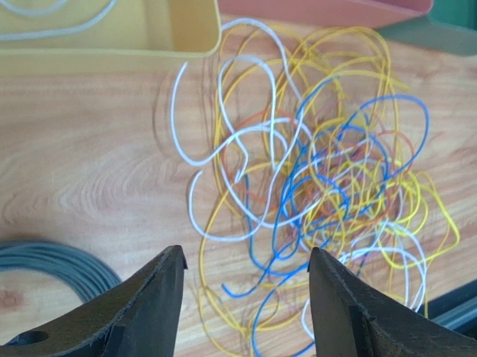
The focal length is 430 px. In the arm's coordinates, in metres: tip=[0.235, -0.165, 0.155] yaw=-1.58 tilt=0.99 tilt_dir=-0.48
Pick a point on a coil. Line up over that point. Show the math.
Coil: at (7, 261)
Where the gripper would land: (112, 227)
Offset right in the picture: about -0.060 m
Offset up in the picture: about -0.017 m
Picture right, in the arm's axes = (cos(yaw), sin(yaw)) = (cos(-1.58), sin(-1.58)) = (-0.009, -1.000)
Picture up, in the arm's axes = (-sin(yaw), cos(yaw)) = (1.000, -0.009)
Move = offset right * picture right + offset up * picture up = -0.060 * (-0.009, -1.000) + (-0.017) * (1.000, -0.009) = (-0.016, 0.060) m
Goal = tip + move = (0.235, -0.165) + (-0.016, 0.060) = (0.219, -0.105) m
Length of the move = sqrt((-0.016)^2 + 0.060^2) = 0.062 m
Already lined up (within 0.02 m)? 0.062 >= 0.02, so no
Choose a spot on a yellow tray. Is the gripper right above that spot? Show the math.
Yellow tray: at (196, 23)
Where the gripper would land: (112, 227)
Offset right in the picture: about 0.036 m
Offset up in the picture: about 0.122 m
Picture right, in the arm's axes = (cos(yaw), sin(yaw)) = (cos(-1.58), sin(-1.58)) = (-0.009, -1.000)
Picture up, in the arm's axes = (-sin(yaw), cos(yaw)) = (1.000, -0.009)
Move = offset right * picture right + offset up * picture up = 0.036 * (-0.009, -1.000) + 0.122 * (1.000, -0.009) = (0.122, -0.037) m
Goal = tip + move = (0.235, -0.165) + (0.122, -0.037) = (0.357, -0.202) m
Length of the move = sqrt(0.122^2 + (-0.037)^2) = 0.127 m
Lined up (within 0.02 m)? 0.127 >= 0.02, so no
